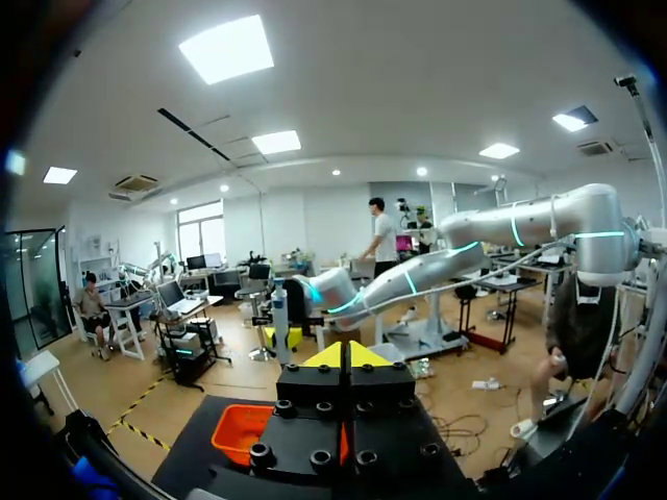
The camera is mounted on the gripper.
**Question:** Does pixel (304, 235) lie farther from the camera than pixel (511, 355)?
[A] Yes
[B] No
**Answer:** A

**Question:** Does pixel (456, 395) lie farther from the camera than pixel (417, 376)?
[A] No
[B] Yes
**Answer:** A

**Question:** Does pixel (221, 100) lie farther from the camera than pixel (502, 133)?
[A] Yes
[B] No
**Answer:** B

